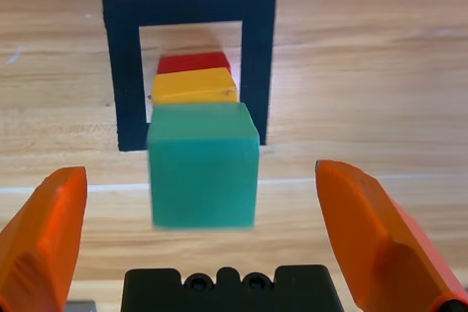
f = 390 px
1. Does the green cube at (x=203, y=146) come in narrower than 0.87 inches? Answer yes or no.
No
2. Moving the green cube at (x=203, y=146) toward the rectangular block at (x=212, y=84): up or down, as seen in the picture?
up
